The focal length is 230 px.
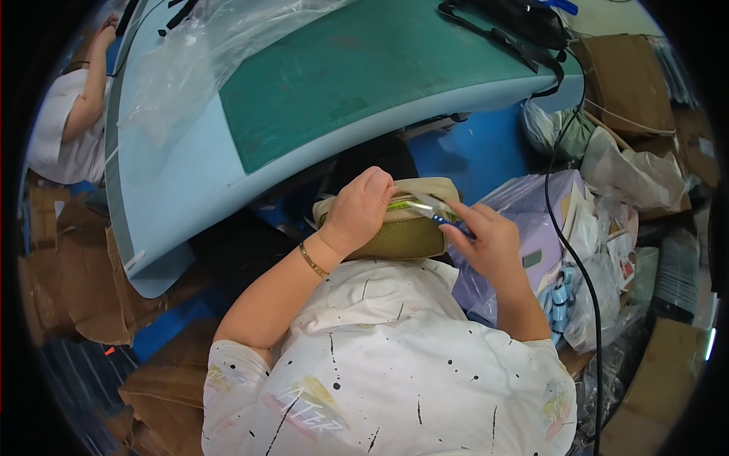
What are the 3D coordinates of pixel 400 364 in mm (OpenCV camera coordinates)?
(27, 126, 207)

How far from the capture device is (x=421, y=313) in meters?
0.28

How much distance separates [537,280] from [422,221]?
59.3 centimetres

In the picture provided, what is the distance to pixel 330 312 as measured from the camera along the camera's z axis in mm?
316

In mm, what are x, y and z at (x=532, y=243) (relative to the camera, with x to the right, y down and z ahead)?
(497, 15, 601)

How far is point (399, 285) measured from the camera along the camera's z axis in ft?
1.15

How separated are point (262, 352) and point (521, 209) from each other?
92.1 cm

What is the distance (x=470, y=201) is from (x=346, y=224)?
0.97 m

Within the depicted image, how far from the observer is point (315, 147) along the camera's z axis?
13.47 inches

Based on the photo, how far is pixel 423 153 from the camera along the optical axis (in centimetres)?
104.3

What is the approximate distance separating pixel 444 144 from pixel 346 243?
3.183 feet

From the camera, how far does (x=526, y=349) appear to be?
238 mm

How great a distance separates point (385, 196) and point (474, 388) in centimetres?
24.8

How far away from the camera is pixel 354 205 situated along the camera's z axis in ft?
0.90

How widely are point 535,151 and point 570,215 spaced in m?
0.54

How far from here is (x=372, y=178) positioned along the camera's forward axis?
0.28 metres

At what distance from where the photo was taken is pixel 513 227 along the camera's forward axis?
0.871 ft

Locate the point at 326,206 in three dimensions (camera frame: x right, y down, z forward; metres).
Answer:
(-0.069, -0.047, 0.338)
